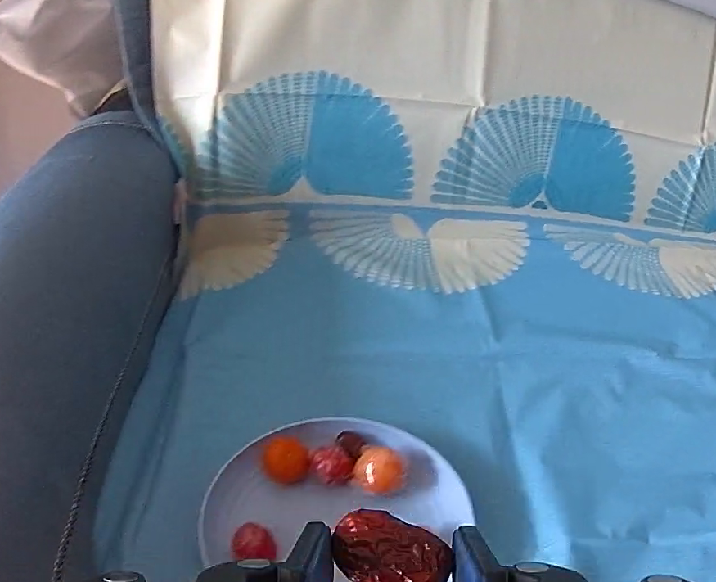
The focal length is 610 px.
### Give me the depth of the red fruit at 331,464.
about 449 mm

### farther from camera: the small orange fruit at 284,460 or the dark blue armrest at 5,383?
the small orange fruit

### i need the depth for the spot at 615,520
about 422 mm

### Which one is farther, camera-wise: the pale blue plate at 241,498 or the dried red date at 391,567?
the pale blue plate

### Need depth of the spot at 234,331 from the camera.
about 614 mm

